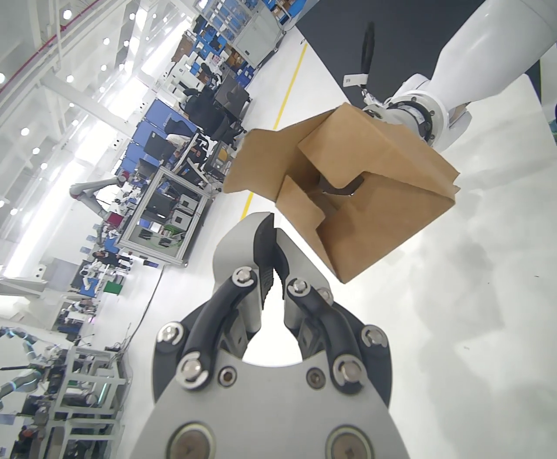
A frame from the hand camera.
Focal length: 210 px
How distant is the point at (66, 328) from the carton @ (370, 209)?
Answer:
8.48 meters.
Camera distance of the carton @ (370, 209)?
Answer:
0.13 meters.
Estimate, in the real 3D scene, the distance from the point at (65, 267) to the point at (228, 294).
Answer:
7.88 meters.
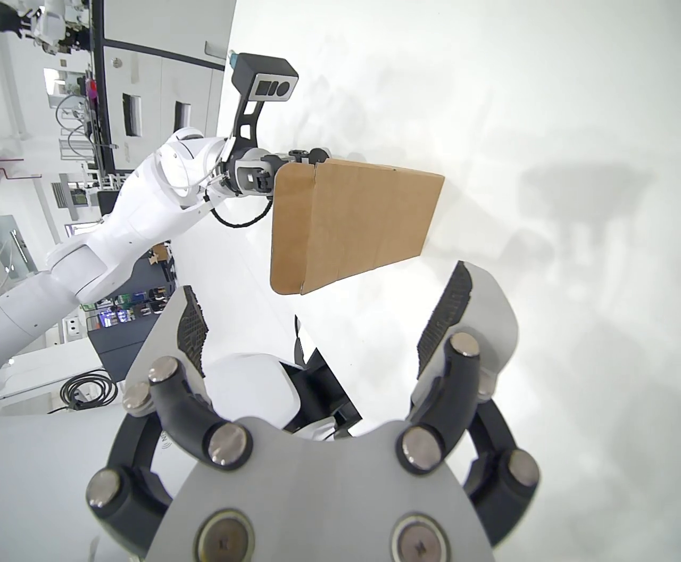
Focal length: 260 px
How distant is the point at (398, 418) from the table @ (532, 106)?
Answer:
0.36 meters.
Camera distance of the carton @ (361, 218)?
Answer:
0.18 meters.
Estimate, in the real 3D scene, the distance from the carton @ (361, 218) to the point at (187, 361).
Answer:
0.13 meters.
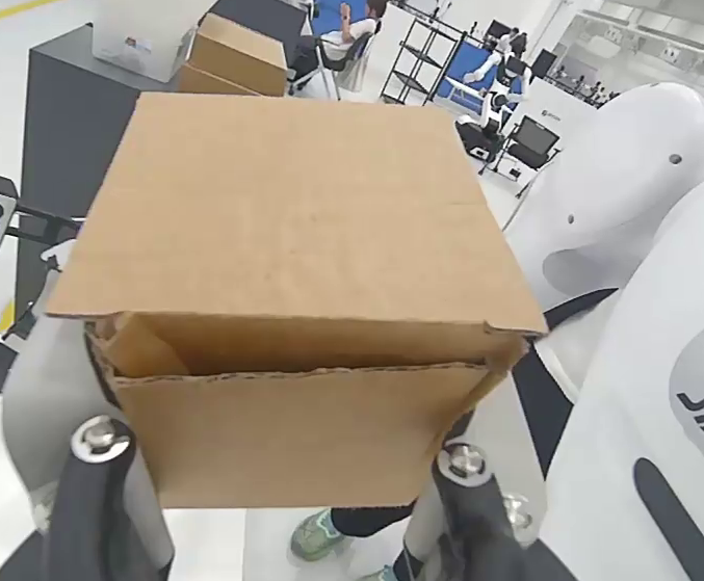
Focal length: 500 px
How distant is the point at (253, 468) from the carton @ (281, 241)?
Answer:
0.06 meters.
Camera distance of the point at (253, 468)?
Answer:
0.11 meters.
Estimate, in the real 3D scene, the distance from the point at (154, 266) to the point at (266, 317).
Answer:
0.02 meters.
